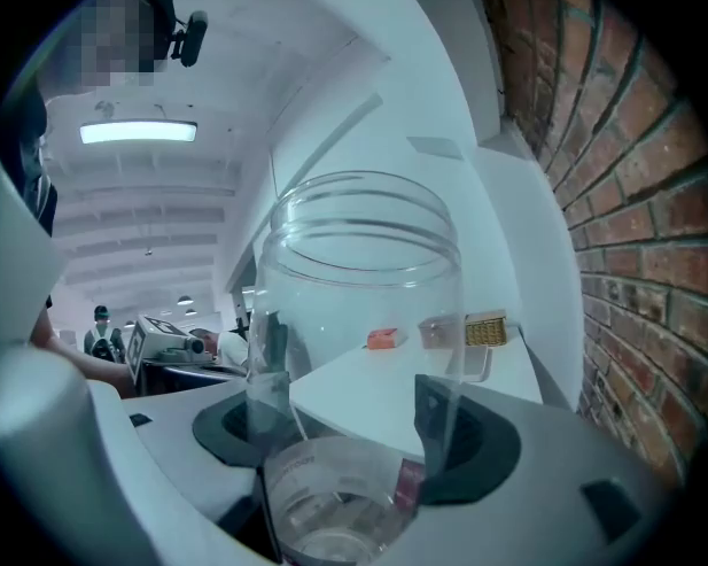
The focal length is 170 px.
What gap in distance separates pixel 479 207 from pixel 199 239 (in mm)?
5176

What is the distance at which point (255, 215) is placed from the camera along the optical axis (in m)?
1.889

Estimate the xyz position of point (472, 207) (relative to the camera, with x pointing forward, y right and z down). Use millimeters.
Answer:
(579, 466, -300)

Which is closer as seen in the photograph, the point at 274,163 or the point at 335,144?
the point at 335,144

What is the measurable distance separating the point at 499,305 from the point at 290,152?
70.75 inches

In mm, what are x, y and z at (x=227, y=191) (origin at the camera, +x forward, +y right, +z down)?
(2375, -2150, -1581)

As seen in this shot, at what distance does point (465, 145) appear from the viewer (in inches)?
17.45

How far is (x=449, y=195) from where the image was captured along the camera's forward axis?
25.01 inches

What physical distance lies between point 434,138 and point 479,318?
678 millimetres

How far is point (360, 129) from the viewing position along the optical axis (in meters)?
0.859

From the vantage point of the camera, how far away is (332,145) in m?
1.031

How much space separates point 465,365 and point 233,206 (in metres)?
3.640

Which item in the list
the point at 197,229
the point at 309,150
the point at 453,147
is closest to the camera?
the point at 453,147

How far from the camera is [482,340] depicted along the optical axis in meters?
0.476

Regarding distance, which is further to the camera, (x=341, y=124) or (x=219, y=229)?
(x=219, y=229)

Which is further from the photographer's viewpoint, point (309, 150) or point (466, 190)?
point (309, 150)

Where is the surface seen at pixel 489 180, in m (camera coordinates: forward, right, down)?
(0.422, 0.428, -0.324)

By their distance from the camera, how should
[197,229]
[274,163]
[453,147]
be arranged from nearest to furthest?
[453,147], [274,163], [197,229]

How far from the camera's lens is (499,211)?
1.380ft

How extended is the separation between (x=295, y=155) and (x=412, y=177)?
1.062m

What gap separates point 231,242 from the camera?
9.434 feet

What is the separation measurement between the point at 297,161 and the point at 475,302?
153.3 centimetres

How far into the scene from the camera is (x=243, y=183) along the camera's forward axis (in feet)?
6.973
